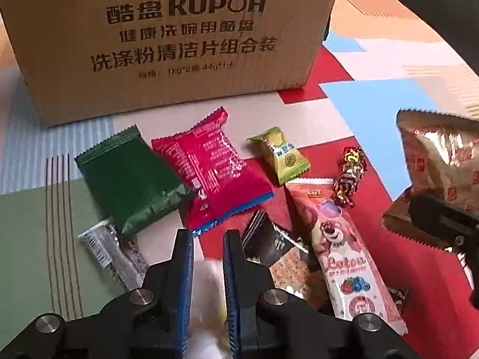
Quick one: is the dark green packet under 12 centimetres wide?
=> Yep
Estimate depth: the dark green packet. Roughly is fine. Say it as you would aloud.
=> Eighteen centimetres
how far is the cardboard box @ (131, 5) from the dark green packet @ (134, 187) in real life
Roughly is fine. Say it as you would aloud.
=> Eleven centimetres
